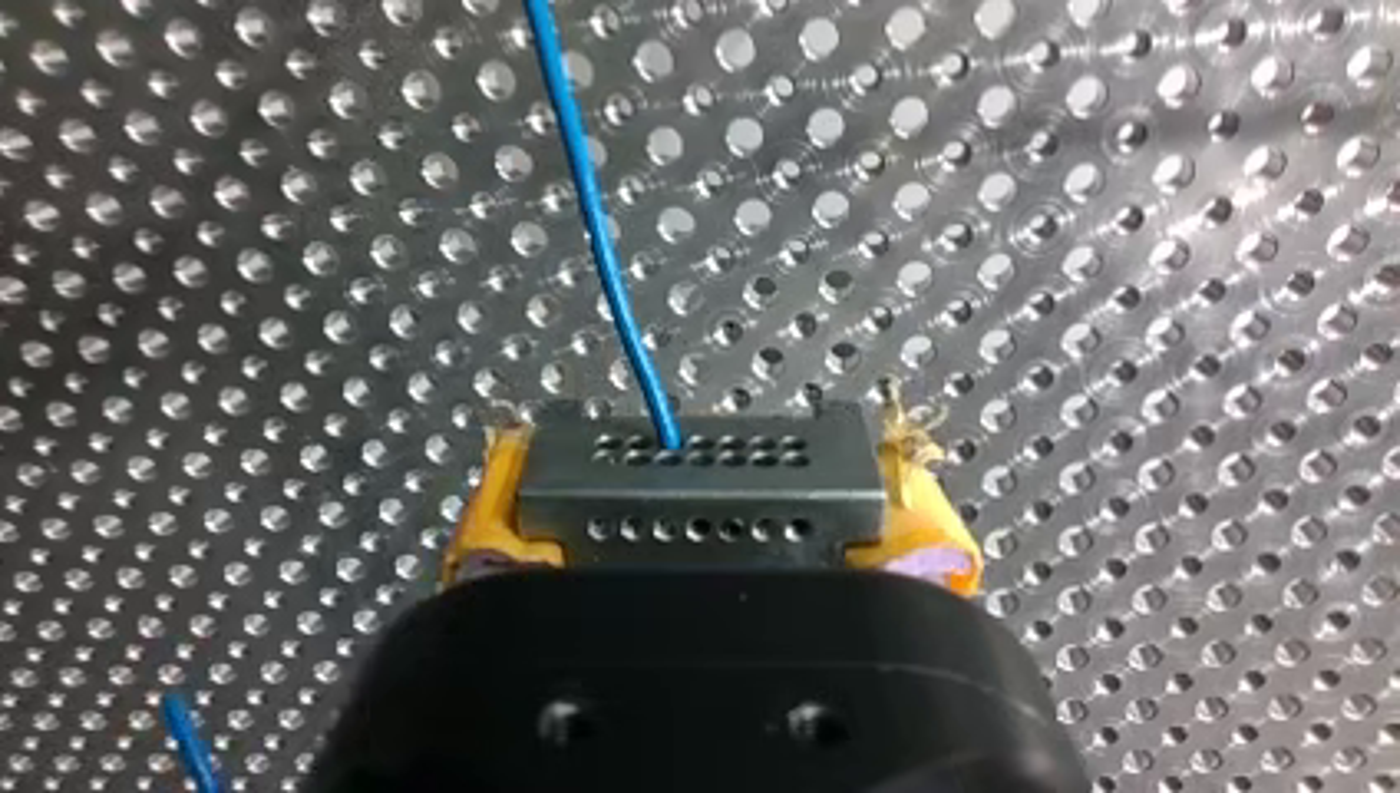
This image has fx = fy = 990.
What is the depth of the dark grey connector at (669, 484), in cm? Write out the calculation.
True size ~ 4.5 cm
Opposite edges: (520, 484), (879, 484)
Apparent size = 879 - 520 = 359 px
Depth = focal length * true size / apparent size = 990 * 4.5 / 359 = 12.4 cm
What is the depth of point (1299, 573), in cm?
29.3
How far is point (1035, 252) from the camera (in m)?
0.27
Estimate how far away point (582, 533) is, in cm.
12.5
